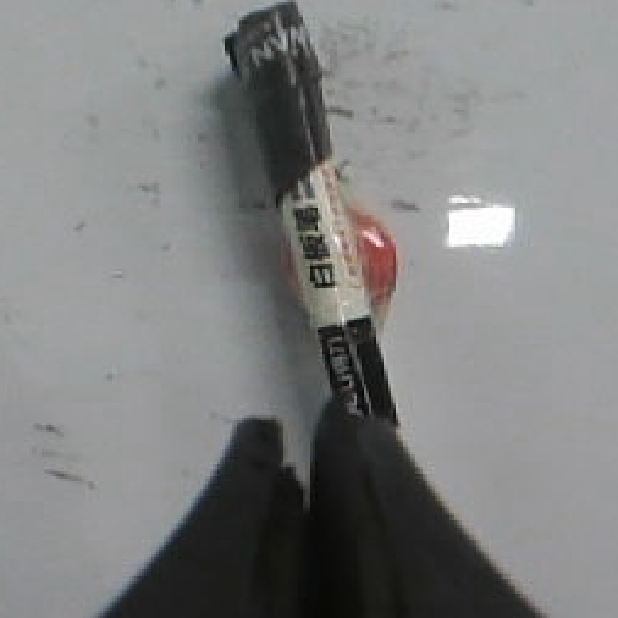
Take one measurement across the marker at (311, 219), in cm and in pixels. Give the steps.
Real span ≈ 1.6 cm
Opposite edges: (285, 228), (348, 209)
Span in the image = √((348 − 285)² + (228 − 209)²) = 66 px
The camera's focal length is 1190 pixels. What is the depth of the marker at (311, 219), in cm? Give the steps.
Distance = focal length × real span ÷ span in the image = 1190 × 1.6 ÷ 66 = 28.8 cm
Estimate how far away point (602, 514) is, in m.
0.309
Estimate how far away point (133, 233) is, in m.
0.315
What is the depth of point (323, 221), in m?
0.288
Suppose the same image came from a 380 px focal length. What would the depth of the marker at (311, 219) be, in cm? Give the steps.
Distance = focal length × real span ÷ span in the image = 380 × 1.6 ÷ 66 = 9.2 cm
